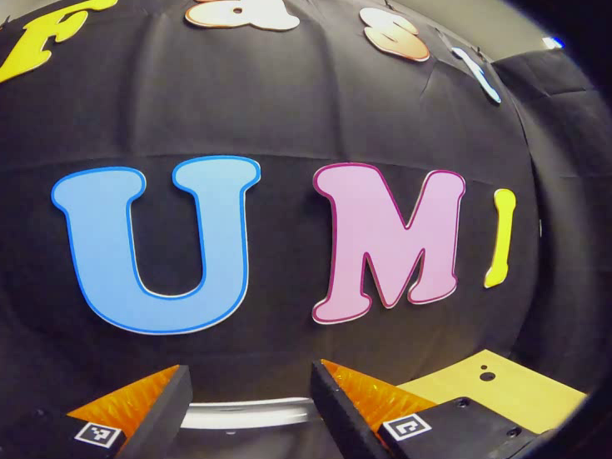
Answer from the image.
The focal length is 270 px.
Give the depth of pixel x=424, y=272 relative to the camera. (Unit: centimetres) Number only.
52.0
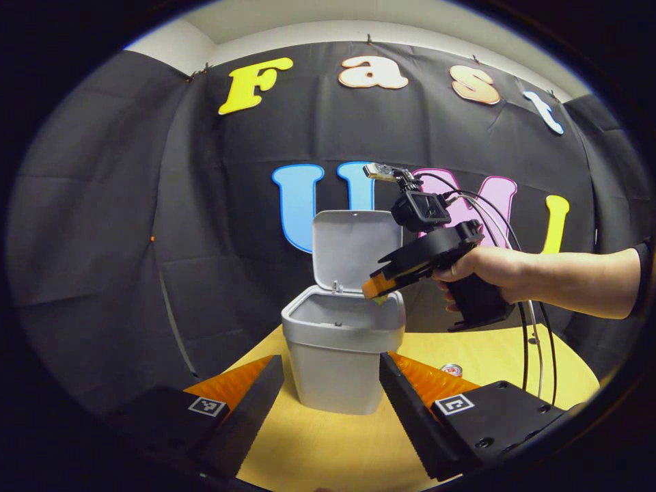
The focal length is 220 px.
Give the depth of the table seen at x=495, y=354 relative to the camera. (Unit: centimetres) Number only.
48.5
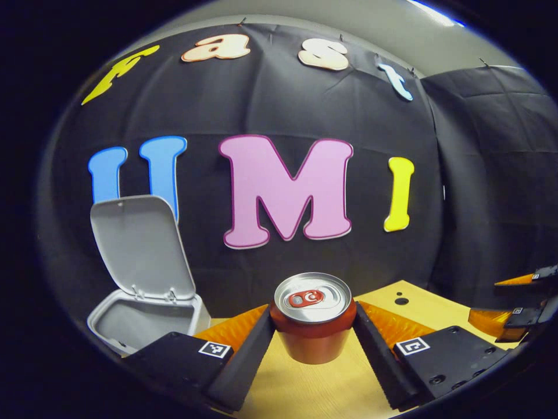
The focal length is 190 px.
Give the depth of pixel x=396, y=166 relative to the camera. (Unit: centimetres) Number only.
50.9
